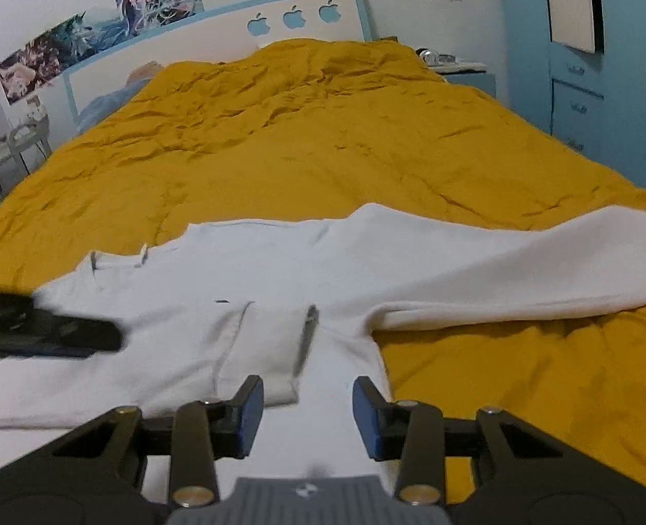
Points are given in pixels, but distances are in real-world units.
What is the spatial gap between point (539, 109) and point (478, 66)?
41.0 cm

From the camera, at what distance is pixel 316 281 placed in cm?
30.6

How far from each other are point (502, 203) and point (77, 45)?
220.1 cm

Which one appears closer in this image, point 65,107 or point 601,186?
point 601,186

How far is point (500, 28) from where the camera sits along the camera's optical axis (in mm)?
1611

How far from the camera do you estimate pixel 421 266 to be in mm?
295

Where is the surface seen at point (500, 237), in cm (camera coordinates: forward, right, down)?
(32.1, 16.0, -2.4)

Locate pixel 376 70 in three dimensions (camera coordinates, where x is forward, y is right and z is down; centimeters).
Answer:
(125.9, 19.8, -69.6)

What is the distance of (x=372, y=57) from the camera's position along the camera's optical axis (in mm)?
1308

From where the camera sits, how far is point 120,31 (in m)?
1.538

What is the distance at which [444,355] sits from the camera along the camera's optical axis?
0.238 meters

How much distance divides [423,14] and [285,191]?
1.680 m

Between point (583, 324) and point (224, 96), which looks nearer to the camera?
point (583, 324)

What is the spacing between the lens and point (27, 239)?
0.683 meters

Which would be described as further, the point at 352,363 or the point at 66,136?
the point at 66,136

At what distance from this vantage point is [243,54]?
1651mm

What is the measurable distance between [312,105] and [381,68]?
1.518 ft

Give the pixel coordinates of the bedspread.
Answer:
(365,142)
